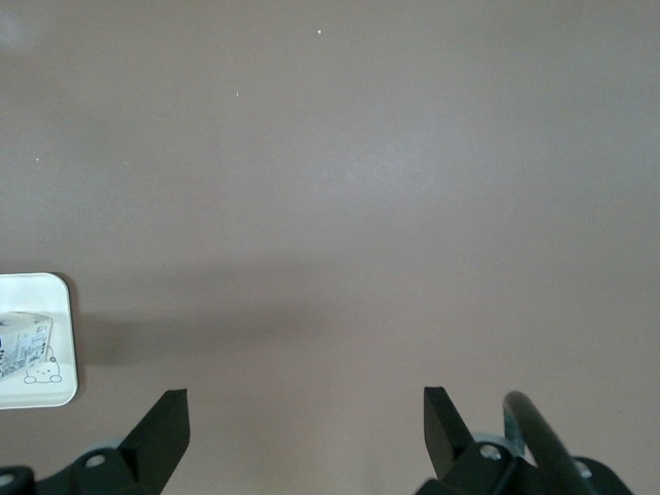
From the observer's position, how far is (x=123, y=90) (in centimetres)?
60.5

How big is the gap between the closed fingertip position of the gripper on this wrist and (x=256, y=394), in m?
0.54

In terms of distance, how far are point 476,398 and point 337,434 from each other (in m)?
0.24

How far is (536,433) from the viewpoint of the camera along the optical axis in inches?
4.49

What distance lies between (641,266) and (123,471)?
783 mm

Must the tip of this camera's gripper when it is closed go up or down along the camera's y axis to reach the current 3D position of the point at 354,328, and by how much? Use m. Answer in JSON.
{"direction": "down", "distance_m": 0.069}

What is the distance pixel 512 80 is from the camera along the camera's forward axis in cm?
61.3

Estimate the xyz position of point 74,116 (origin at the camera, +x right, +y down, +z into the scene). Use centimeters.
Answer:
(-39.6, -20.5, 60.8)

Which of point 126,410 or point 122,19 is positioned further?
point 126,410

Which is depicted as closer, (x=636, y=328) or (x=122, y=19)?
(x=122, y=19)

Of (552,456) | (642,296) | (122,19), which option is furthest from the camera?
(642,296)

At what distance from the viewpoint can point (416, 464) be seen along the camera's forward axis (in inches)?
26.68

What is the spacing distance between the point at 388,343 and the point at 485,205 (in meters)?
0.27

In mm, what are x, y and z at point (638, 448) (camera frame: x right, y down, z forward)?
(527, 342, 681)

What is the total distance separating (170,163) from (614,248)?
2.370ft

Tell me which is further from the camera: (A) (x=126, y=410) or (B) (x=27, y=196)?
(A) (x=126, y=410)

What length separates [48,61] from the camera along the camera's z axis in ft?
1.96

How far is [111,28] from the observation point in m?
0.59

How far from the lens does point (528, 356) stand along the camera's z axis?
66.0 centimetres

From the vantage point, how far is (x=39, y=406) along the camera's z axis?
0.65 metres

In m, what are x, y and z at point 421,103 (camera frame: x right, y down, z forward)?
(0.137, -0.225, 0.615)

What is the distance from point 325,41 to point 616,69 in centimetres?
45.3

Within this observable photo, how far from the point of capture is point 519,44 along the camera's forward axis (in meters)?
0.61

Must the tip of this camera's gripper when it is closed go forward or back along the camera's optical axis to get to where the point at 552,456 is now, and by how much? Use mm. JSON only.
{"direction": "back", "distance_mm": 62}

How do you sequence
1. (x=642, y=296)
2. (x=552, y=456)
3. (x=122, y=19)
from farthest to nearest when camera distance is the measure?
(x=642, y=296) → (x=122, y=19) → (x=552, y=456)

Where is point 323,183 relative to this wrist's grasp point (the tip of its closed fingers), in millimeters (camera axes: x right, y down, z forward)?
(-4, -163, 461)

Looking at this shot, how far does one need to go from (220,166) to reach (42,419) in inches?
20.27
